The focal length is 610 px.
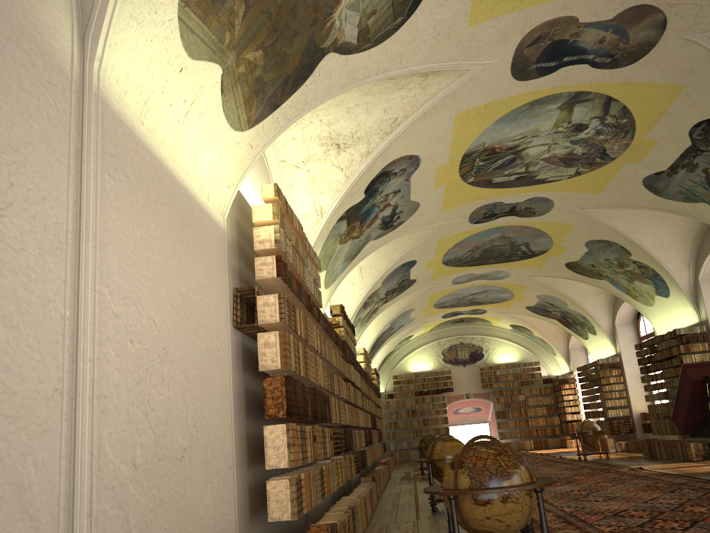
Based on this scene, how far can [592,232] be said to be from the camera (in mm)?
19003

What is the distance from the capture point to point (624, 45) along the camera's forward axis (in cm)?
1032

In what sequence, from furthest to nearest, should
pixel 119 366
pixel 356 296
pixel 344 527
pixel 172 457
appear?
pixel 356 296
pixel 344 527
pixel 172 457
pixel 119 366

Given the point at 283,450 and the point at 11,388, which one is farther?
the point at 283,450

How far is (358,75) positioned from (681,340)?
47.4 ft

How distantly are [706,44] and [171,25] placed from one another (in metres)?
9.04

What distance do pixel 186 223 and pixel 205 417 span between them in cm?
187

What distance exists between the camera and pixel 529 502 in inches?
222

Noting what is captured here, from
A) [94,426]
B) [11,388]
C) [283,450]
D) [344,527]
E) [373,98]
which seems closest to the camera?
[11,388]

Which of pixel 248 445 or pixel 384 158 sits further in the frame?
pixel 384 158

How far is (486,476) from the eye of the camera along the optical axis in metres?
5.62

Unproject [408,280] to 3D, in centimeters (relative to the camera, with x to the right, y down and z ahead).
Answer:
(191, 7, 2215)

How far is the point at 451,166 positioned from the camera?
45.3 feet

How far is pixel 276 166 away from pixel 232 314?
432 centimetres

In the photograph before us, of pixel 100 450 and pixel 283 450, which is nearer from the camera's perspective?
pixel 100 450

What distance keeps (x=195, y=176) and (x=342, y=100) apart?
435 centimetres

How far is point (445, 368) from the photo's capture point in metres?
36.3

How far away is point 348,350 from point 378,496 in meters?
3.70

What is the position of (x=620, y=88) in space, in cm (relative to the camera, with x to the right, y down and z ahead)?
(501, -358, 1158)

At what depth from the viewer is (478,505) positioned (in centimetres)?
558

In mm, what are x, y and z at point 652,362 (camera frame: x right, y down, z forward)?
(10089, 2843, 20875)

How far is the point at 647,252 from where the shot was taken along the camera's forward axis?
61.1 ft

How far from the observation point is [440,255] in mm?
20845
